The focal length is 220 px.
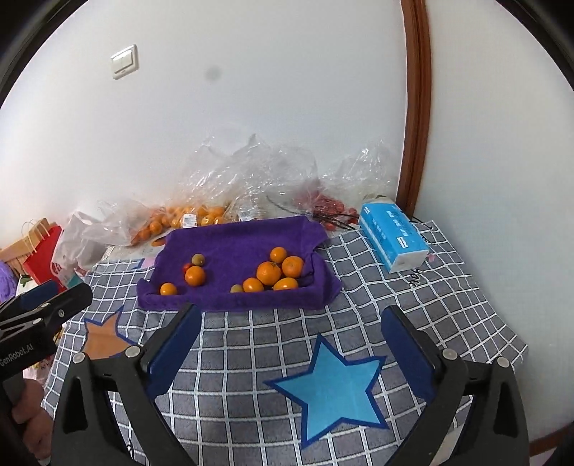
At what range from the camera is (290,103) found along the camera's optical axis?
48.1 cm

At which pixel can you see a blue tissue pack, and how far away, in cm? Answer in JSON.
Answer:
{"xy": [392, 236], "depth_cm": 38.6}

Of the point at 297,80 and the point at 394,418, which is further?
the point at 297,80

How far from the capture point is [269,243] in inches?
19.07

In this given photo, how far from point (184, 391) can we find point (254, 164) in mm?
448

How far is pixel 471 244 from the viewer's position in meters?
0.41

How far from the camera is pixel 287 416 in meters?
0.22

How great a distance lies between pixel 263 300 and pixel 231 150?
40.8 centimetres

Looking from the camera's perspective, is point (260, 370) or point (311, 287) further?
point (311, 287)

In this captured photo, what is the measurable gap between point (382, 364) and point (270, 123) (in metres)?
0.57

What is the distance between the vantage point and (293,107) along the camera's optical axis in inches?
19.23

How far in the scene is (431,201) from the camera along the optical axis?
1.816 feet

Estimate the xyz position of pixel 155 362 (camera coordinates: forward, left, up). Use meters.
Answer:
(0.061, 0.050, -0.043)

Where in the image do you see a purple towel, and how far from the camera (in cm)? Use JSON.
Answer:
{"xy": [237, 236], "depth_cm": 50.3}

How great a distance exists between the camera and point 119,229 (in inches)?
16.35

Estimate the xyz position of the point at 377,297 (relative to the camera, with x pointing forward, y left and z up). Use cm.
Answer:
(35.0, -14.6, -9.1)

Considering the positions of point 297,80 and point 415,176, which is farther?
point 415,176

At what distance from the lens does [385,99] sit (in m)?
0.48

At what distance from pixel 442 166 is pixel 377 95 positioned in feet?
0.86
